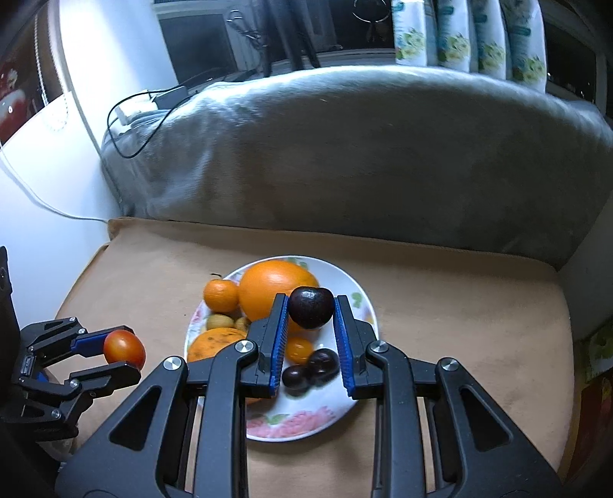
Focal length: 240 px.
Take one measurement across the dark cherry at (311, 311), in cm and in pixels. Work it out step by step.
True size ≈ 2.2 cm
Opposite edges: (311, 287), (311, 330)
Size in pixels = 330 - 287 = 43 px
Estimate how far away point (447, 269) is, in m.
0.21
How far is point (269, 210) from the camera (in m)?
0.27
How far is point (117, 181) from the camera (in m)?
0.39
